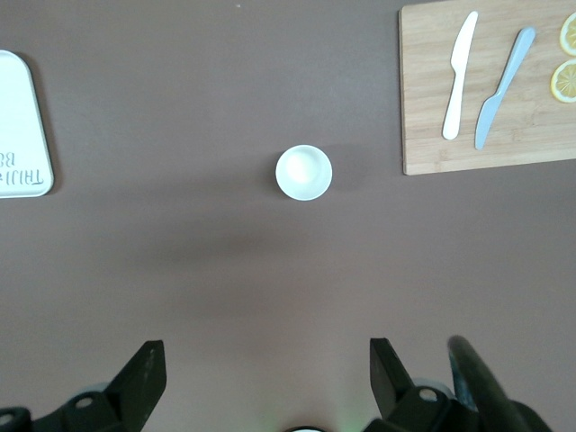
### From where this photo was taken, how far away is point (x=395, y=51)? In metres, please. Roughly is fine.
0.51

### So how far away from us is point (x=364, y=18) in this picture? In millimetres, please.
501

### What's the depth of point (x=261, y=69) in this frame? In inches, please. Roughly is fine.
21

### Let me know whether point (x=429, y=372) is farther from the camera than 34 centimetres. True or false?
True.

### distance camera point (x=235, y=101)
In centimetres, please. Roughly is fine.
53

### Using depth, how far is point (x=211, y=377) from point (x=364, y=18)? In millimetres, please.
660

